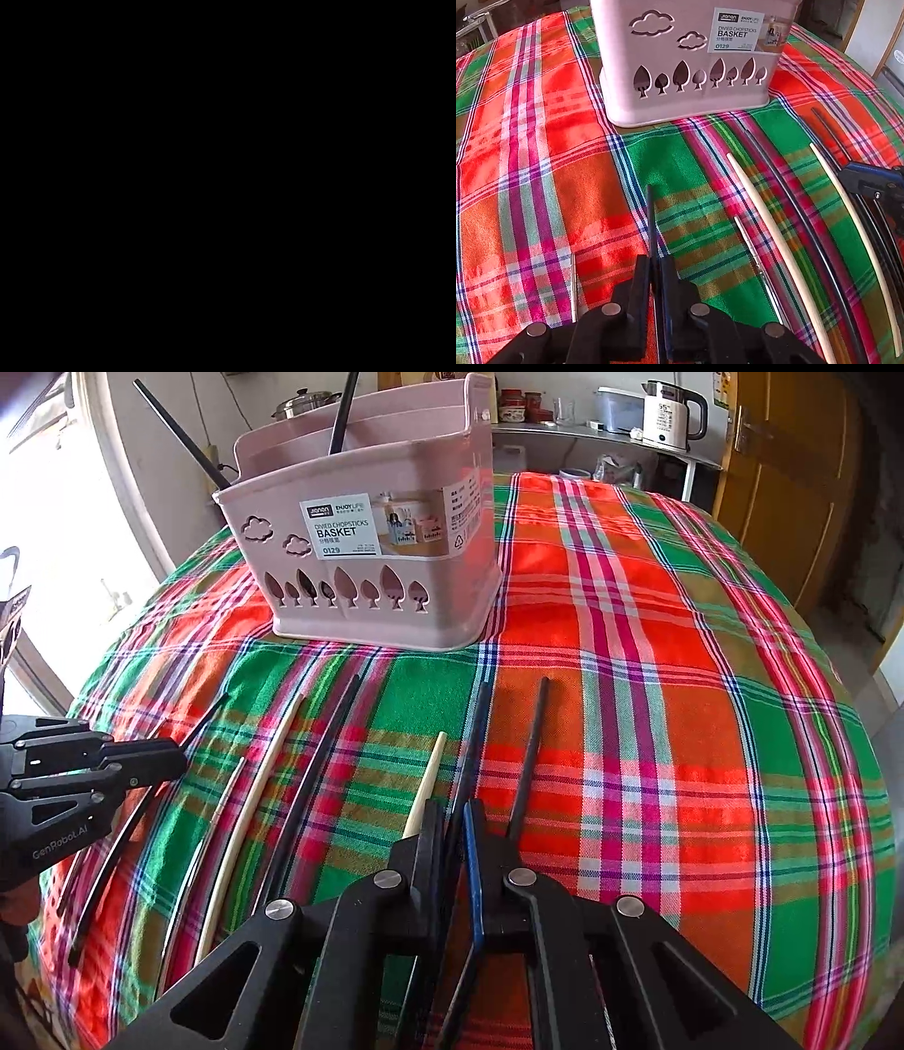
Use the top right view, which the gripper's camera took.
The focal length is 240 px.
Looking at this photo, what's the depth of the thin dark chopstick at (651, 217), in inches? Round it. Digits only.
5
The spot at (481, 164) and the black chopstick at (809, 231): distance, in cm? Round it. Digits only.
25
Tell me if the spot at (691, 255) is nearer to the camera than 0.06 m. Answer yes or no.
No
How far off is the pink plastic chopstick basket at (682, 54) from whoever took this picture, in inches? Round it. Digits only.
6
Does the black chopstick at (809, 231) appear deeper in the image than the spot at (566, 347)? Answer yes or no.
Yes
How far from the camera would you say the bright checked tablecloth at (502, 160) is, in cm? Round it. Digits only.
15
